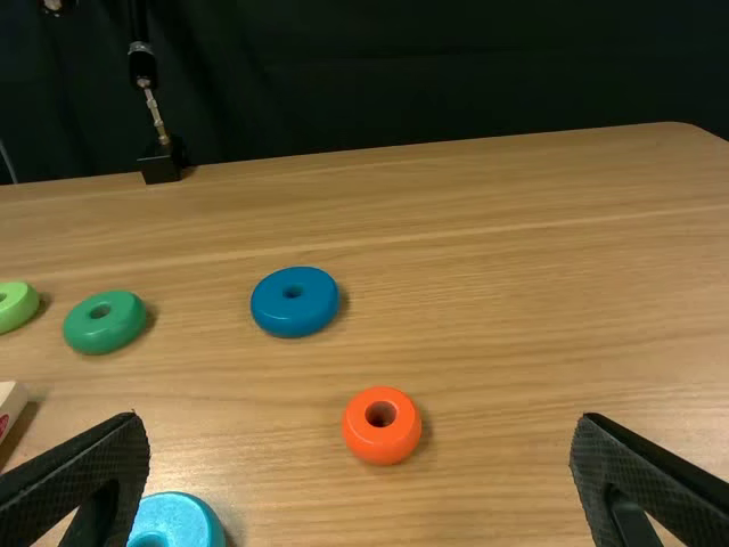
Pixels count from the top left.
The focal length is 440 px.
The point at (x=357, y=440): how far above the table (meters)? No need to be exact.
0.02 m
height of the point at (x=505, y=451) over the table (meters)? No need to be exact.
0.00 m
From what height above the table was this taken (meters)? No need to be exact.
0.23 m
